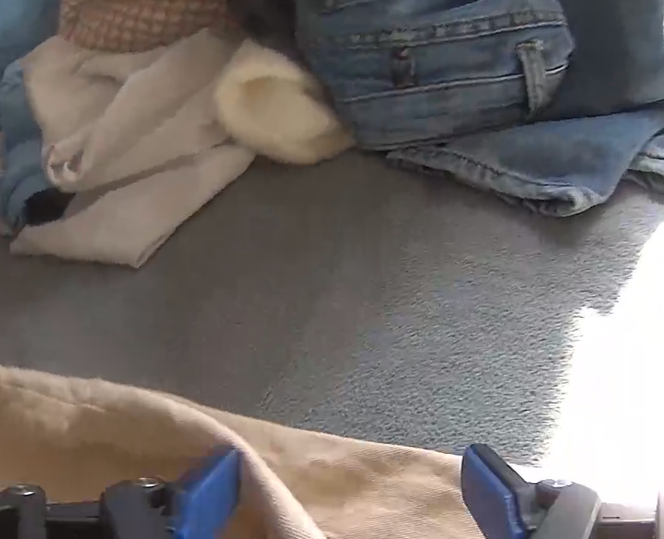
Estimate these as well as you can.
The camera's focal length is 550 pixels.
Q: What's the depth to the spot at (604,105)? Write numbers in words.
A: Eleven inches.
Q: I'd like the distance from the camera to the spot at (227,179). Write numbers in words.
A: Fourteen inches.
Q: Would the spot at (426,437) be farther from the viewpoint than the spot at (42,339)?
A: No.
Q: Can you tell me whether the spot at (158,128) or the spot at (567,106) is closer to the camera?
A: The spot at (567,106).
